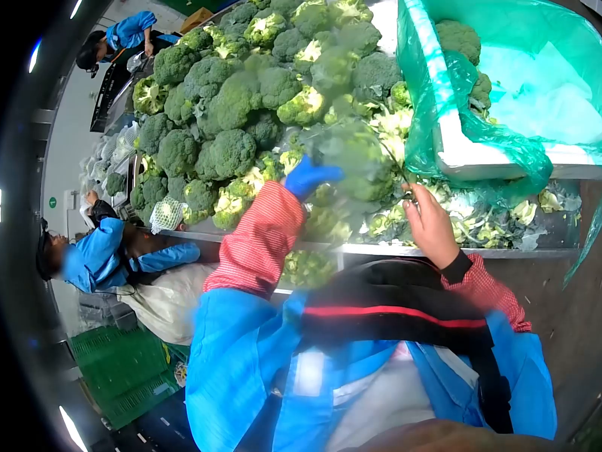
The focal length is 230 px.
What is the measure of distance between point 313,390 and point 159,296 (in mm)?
1206

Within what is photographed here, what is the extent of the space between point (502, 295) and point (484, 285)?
0.137 feet

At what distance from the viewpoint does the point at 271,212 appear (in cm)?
38.4

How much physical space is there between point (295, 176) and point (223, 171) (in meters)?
0.222

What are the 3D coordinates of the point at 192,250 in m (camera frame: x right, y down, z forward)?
(-0.614, 0.134, 1.196)

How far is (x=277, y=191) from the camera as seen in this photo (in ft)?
1.263

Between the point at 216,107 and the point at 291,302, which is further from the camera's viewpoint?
the point at 216,107

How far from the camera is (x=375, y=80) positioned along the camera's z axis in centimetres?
45.5

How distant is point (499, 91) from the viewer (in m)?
0.308

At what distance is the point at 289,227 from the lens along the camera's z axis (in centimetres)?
39.8

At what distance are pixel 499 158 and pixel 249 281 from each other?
1.350 ft

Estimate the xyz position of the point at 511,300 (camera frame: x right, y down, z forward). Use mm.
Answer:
(311, 118, 227)

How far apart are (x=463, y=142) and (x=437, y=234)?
0.145m

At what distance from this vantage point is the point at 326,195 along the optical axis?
543 millimetres

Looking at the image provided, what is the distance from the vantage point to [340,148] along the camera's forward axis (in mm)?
349

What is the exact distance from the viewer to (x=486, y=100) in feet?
0.966

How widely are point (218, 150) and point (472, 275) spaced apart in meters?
0.549

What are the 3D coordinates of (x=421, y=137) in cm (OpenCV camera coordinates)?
(18.2, -14.0, 30.5)

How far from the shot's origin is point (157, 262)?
1.024 metres
